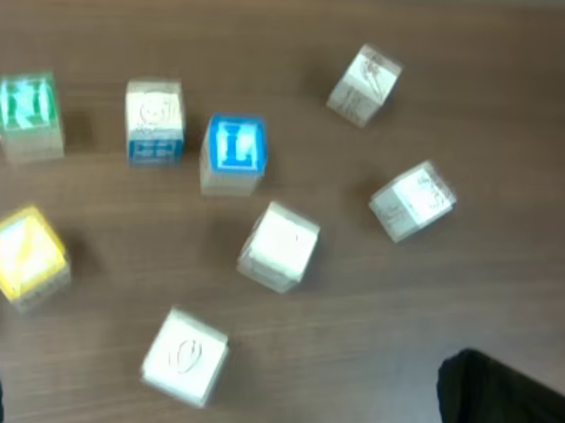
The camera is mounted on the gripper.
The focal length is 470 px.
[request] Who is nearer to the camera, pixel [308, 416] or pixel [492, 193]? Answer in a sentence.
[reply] Pretty sure it's pixel [308, 416].
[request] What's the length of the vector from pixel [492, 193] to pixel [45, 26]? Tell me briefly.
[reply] approx 323 millimeters
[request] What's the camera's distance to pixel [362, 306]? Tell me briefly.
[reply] Around 277 millimeters.
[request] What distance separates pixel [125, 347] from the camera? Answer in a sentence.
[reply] Its depth is about 226 millimeters.
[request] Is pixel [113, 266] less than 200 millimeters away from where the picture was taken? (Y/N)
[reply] N
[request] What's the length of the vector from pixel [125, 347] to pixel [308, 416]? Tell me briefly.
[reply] Around 101 millimeters, point to point.
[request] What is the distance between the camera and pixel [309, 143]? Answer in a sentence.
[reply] Pixel [309, 143] sits about 310 millimeters away.
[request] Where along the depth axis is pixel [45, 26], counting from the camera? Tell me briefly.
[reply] About 280 millimeters.
